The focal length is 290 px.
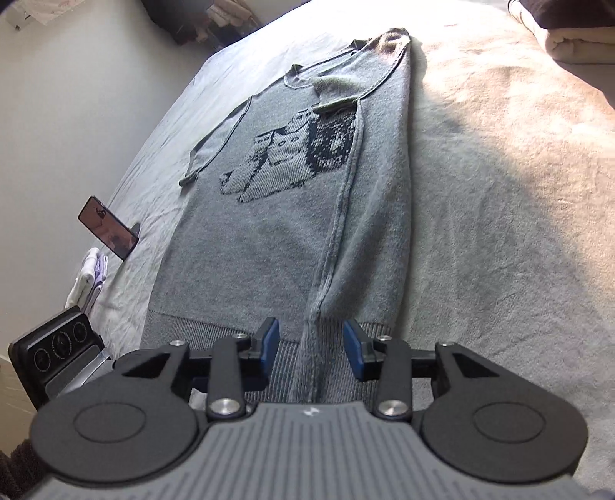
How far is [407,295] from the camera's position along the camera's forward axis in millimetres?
180

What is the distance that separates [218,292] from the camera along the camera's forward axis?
11.44 inches

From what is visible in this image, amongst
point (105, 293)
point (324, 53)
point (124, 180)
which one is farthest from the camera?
point (124, 180)

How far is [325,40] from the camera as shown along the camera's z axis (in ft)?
1.713

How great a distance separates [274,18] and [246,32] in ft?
0.944

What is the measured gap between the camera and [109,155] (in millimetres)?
1499

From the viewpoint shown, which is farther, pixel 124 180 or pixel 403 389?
pixel 124 180

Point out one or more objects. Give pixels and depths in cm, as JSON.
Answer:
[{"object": "grey knit sweater", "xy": [277, 246], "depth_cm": 27.0}, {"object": "phone", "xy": [108, 227], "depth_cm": 52.9}]

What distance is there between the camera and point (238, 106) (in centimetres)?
53.9

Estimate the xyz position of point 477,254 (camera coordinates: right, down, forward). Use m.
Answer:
(0.109, 0.000, 0.162)

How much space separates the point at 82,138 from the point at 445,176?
208.1 cm

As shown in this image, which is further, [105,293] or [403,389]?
[105,293]

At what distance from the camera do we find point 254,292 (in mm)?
261

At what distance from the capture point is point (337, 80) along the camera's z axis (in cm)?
34.2

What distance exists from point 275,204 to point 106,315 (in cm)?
47.7

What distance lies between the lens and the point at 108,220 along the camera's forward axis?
1.719ft

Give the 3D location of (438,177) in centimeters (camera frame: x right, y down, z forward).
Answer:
(10.2, -6.1, 20.3)

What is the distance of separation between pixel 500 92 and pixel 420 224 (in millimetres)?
178
